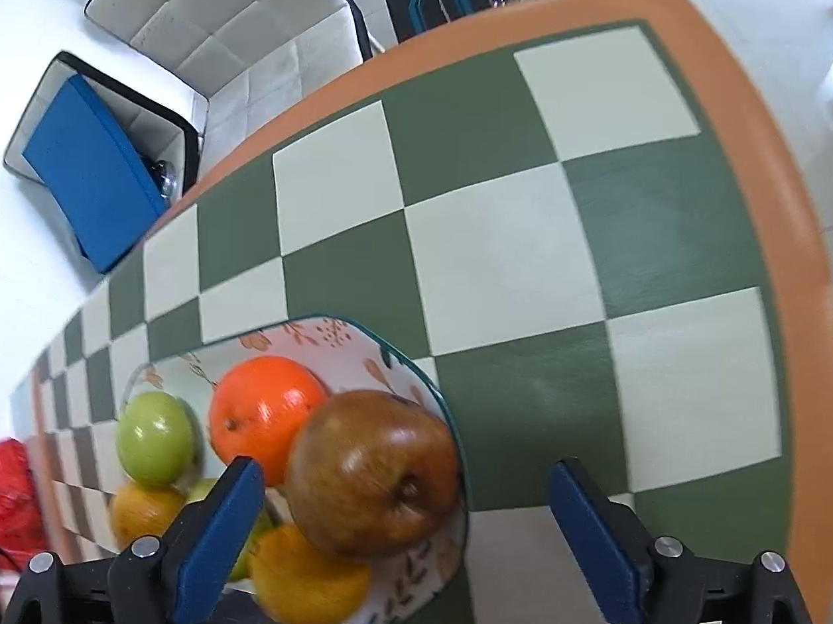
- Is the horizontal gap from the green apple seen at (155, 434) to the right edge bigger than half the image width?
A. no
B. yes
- B.
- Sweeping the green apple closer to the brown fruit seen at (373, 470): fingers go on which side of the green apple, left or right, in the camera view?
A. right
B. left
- B.
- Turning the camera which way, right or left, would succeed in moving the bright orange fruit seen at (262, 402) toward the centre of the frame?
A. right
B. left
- B.
